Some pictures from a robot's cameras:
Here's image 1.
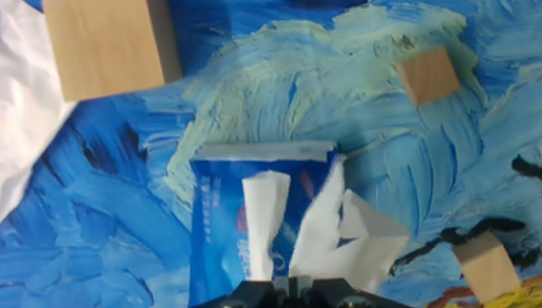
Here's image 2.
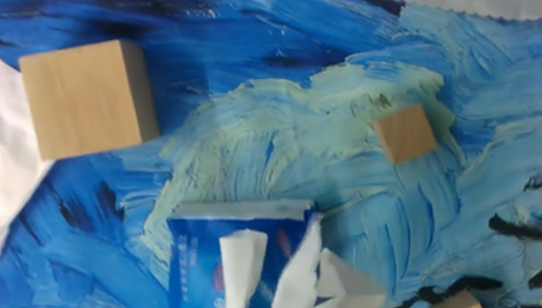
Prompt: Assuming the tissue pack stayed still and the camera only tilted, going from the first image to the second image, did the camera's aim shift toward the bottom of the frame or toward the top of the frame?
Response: toward the top of the frame

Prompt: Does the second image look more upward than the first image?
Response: yes

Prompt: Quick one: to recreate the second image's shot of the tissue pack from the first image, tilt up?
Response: yes

